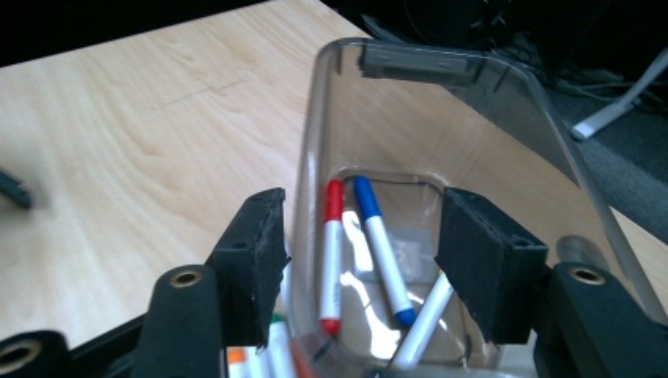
What is the Euclidean distance between the spot at pixel (x=424, y=118) and the spot at pixel (x=136, y=296) in millimeters? Roughly is fine.

~276 mm

In this photo, does the spot at pixel (x=623, y=147) lie less than 2300 mm from the point the shot was taken from? (yes/no)

yes

how far between the spot at pixel (x=623, y=147) and the spot at pixel (x=580, y=178)
Measure in millimeters. Roughly is fine.

~1627 mm

